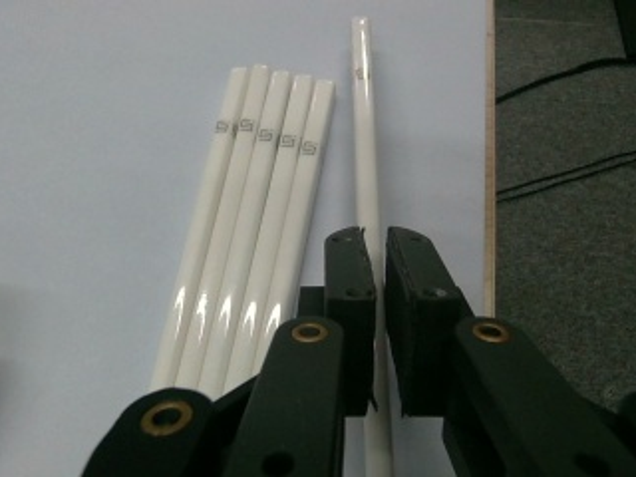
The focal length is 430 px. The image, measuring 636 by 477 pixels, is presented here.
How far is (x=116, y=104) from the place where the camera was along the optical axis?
0.554 ft

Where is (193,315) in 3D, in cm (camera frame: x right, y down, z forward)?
(-3.4, 2.1, 12.0)

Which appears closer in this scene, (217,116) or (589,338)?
(217,116)

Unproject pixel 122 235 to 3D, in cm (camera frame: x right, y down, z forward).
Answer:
(-6.2, -0.1, 14.1)

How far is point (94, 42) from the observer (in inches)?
7.38

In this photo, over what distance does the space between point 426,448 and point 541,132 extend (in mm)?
1009

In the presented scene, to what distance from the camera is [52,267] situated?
13.8 cm

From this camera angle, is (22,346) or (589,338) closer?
(22,346)

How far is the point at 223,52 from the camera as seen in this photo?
0.577 feet

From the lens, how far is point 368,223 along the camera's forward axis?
11.1cm

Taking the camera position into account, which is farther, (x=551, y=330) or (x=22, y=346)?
(x=551, y=330)

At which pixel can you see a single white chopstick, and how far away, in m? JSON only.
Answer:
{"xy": [366, 140], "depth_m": 0.140}

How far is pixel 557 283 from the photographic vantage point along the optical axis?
0.78 metres

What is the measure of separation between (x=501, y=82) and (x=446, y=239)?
1042mm

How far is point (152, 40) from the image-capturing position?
0.603 feet

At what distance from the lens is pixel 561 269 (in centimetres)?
78.9

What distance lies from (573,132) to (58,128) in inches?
40.31

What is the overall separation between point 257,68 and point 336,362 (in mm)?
128
